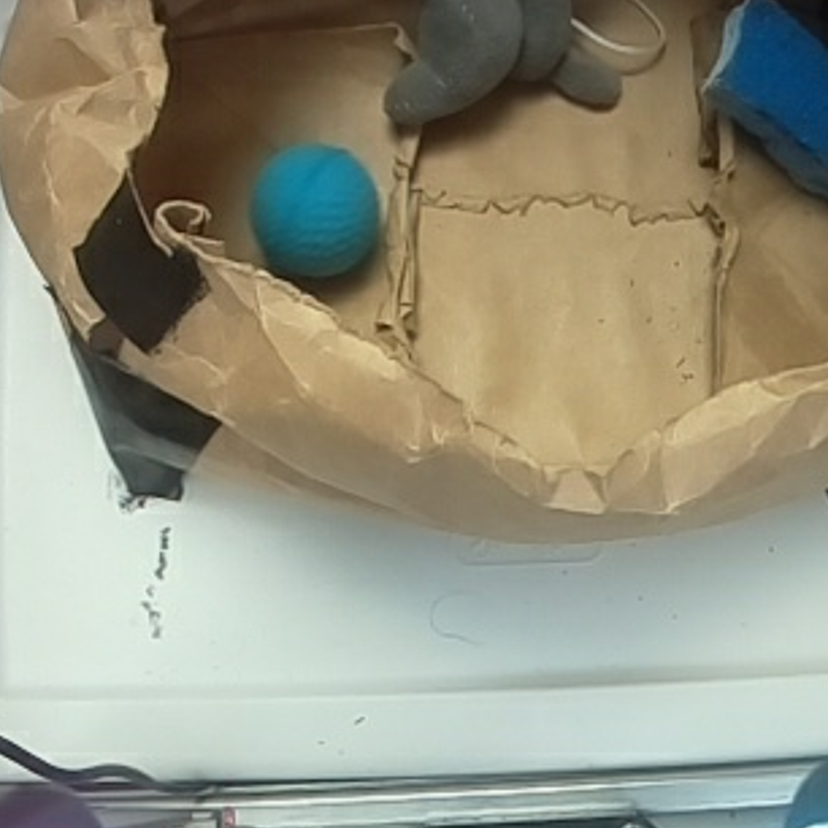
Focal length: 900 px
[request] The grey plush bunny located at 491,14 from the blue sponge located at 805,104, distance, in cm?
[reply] Roughly 10.1 cm in a straight line.
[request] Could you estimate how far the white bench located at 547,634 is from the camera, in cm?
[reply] The camera is 29.0 cm from the white bench located at 547,634.
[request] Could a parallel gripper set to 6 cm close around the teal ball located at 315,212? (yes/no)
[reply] yes
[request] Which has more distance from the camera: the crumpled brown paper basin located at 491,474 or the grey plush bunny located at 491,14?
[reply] The grey plush bunny, I'd say.
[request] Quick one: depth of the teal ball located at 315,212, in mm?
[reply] The teal ball located at 315,212 sits about 272 mm away.
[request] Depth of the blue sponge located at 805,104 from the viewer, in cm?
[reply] Depth: 27.0 cm.
